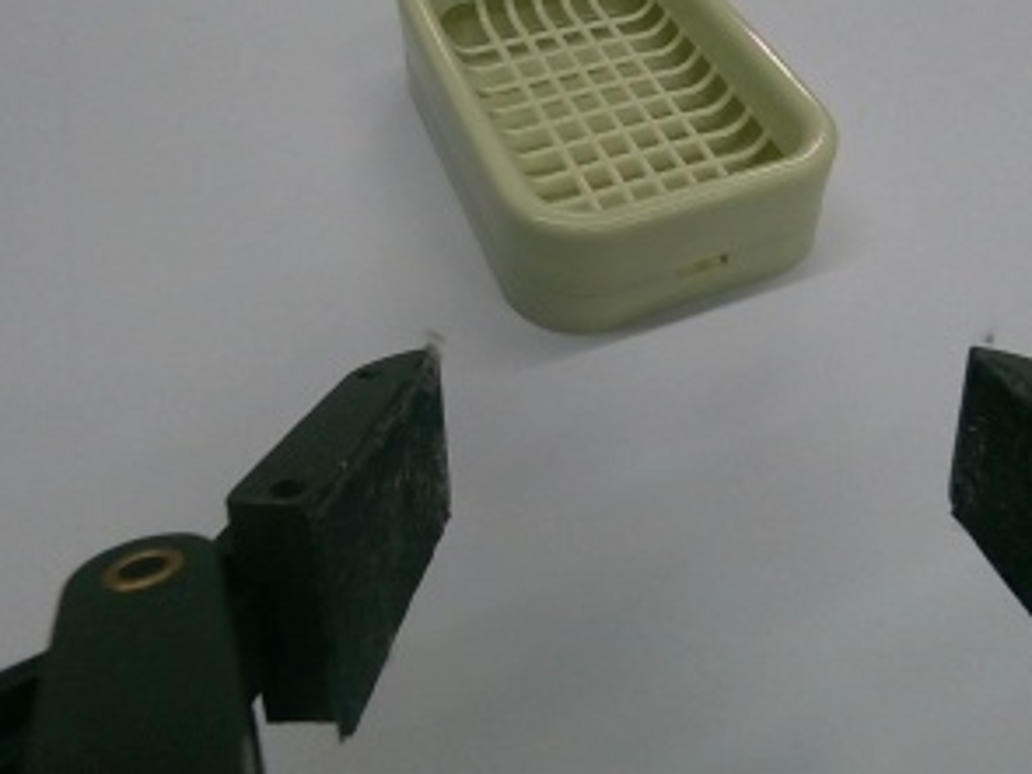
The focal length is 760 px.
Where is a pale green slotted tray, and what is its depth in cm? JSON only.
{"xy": [634, 141], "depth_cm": 20.2}
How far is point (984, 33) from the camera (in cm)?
26.8
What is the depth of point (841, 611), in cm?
14.7
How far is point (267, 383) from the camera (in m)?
0.17
